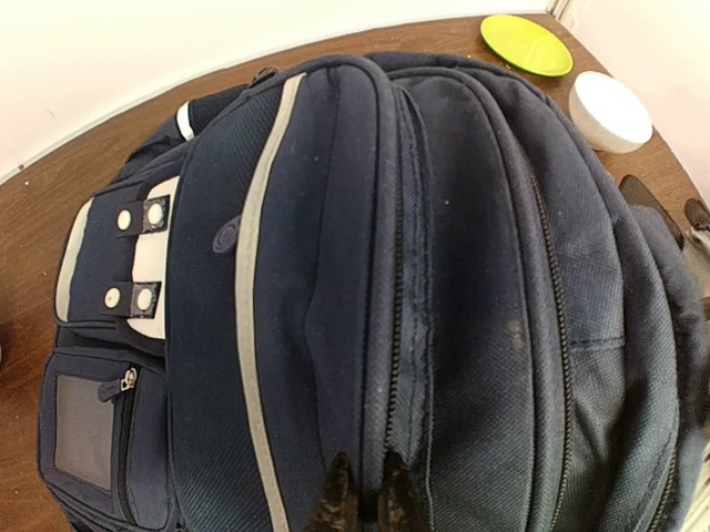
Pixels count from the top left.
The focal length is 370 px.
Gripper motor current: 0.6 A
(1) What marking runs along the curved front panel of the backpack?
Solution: A pale grey stripe
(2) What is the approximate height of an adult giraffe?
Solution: An adult giraffe typically stands about 4.3 to 5.7 metres tall.
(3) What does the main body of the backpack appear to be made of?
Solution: Woven fabric
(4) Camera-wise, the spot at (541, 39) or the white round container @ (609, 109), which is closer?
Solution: The white round container @ (609, 109).
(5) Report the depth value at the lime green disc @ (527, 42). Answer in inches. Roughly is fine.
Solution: 18 inches.
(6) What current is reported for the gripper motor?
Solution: The reported gripper motor current is 0.6 A.
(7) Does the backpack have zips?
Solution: Yes, the backpack has several zips.
